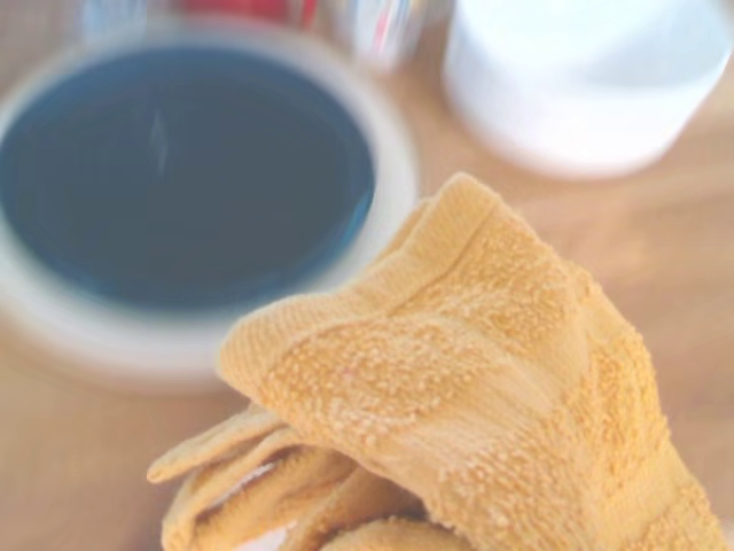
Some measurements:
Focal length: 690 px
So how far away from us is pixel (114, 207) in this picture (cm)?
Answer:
It's about 37.7 centimetres away.
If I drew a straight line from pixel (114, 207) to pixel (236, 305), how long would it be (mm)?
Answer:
approx 92 millimetres
